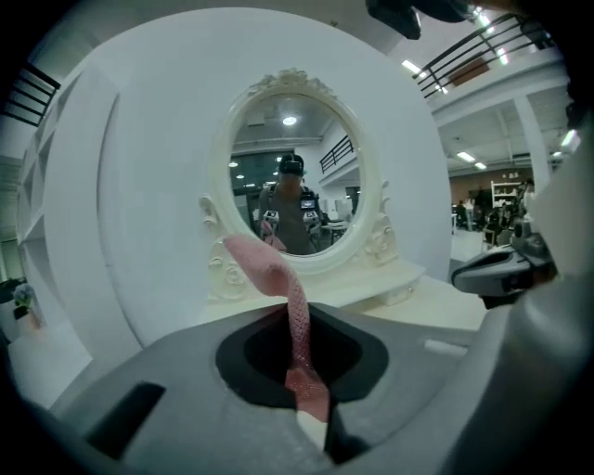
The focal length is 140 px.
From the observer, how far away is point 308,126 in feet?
1.286

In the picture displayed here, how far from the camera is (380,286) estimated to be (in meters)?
0.375

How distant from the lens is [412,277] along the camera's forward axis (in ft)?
1.221

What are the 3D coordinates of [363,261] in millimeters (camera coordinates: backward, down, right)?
(-470, 91, 233)

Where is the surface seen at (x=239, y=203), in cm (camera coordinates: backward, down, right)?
(-38.7, -9.4, -17.0)

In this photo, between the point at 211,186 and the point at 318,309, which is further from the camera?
the point at 211,186

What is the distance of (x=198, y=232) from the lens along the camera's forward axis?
38.0 cm

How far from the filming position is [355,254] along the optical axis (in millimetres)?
461

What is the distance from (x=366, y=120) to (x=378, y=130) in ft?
0.211

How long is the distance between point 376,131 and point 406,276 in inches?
21.72

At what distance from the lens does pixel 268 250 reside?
10.5 cm

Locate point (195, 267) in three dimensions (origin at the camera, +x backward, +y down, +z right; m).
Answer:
(-0.387, 0.103, -0.331)

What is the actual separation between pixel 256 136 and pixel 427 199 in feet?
2.568

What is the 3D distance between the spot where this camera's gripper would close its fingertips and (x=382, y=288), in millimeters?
360

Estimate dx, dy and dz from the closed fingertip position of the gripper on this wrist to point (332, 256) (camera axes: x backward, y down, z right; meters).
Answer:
(-0.326, 0.013, 0.102)

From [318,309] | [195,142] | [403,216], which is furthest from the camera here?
[403,216]

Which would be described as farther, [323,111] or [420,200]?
[420,200]

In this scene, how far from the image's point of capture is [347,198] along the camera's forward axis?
43.9cm

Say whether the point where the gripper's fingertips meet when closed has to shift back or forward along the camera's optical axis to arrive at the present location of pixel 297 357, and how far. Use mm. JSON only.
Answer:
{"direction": "back", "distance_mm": 22}

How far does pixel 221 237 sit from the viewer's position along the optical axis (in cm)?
36.3

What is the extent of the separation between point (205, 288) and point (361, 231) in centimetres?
55.6

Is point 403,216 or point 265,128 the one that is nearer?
point 265,128

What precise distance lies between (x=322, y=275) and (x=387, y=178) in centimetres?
43.6

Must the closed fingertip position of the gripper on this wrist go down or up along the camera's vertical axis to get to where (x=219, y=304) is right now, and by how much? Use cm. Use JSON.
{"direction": "down", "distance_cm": 16.2}

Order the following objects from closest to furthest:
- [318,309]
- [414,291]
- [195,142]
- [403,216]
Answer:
[318,309] < [195,142] < [414,291] < [403,216]

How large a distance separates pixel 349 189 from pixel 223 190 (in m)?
0.385

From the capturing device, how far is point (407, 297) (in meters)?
0.388
